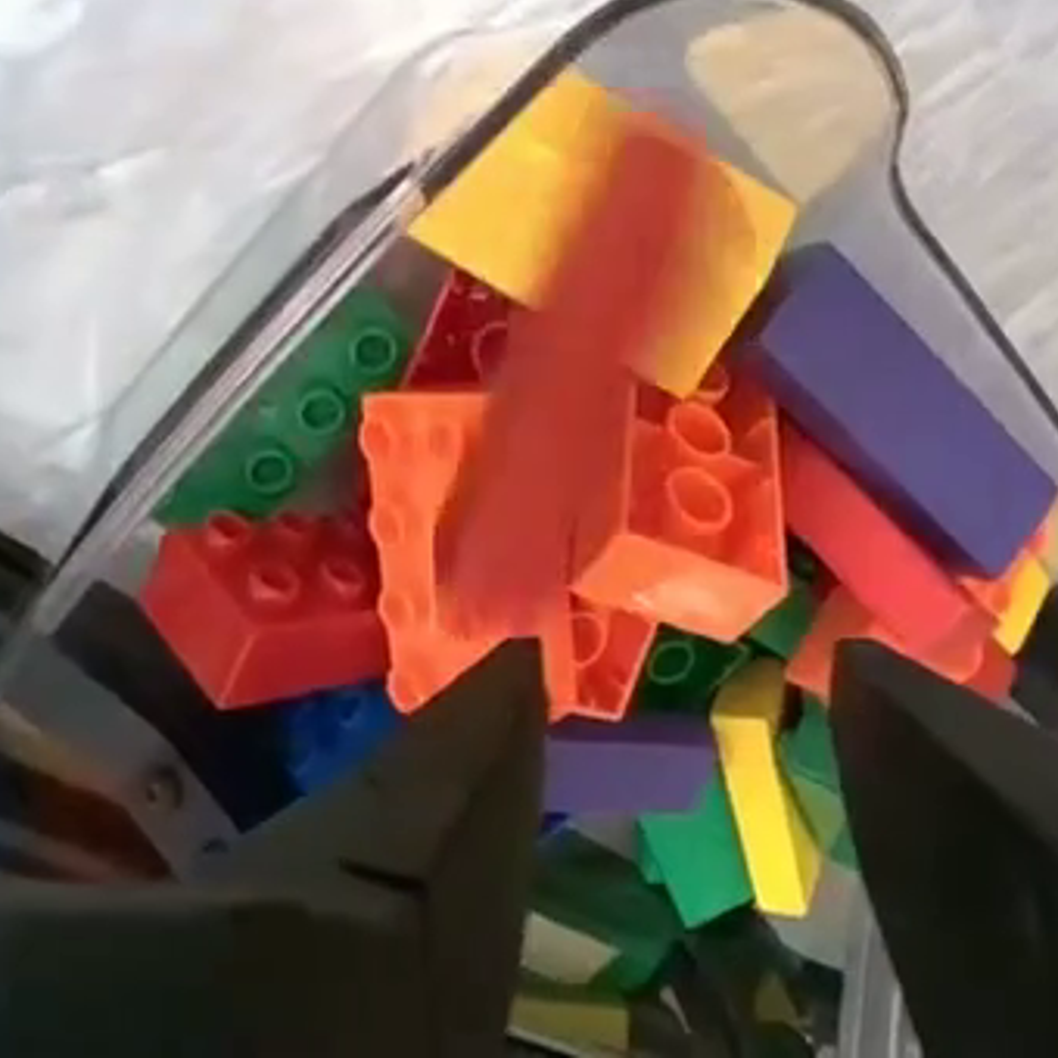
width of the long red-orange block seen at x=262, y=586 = 42 mm.
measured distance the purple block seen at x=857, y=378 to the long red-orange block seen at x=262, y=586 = 114 mm.
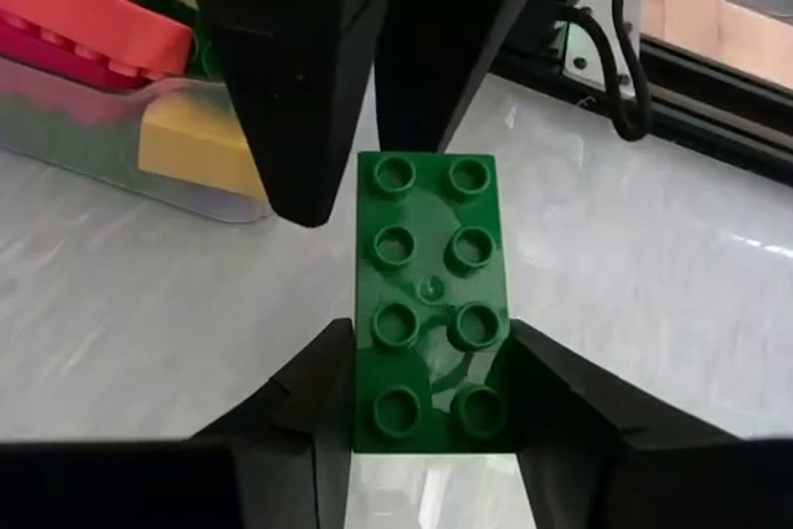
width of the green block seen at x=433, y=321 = 30 mm.
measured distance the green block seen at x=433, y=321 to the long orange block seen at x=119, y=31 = 160 mm.
